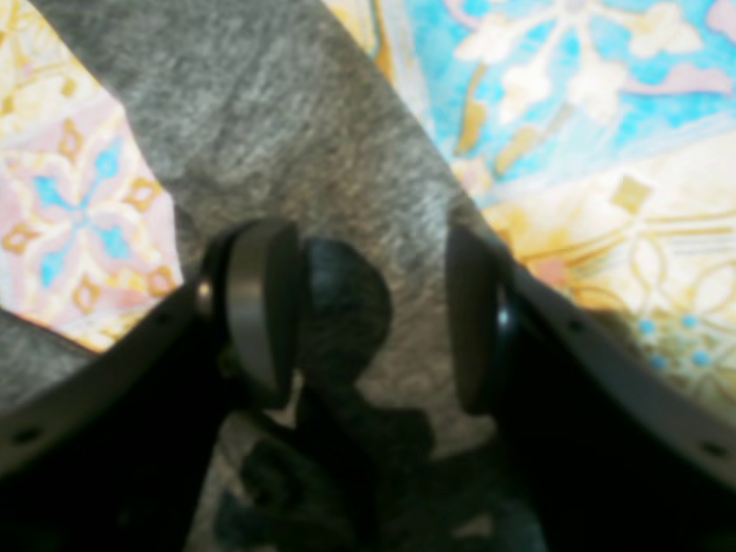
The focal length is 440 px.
Input: Which one is closer to the lens, the spot at pixel (265, 373) or the spot at pixel (78, 116), in this image?
Output: the spot at pixel (265, 373)
Input: Estimate how far from the lens the spot at pixel (133, 146) is. No need to be exact.
Output: 0.16 m
Input: Please determine how far apart the spot at pixel (307, 168) and the spot at pixel (265, 373) are. No need to be exact.
Output: 0.08 m
Input: distance from camera to the spot at pixel (431, 79)? No need to be exact.
Output: 0.13 m
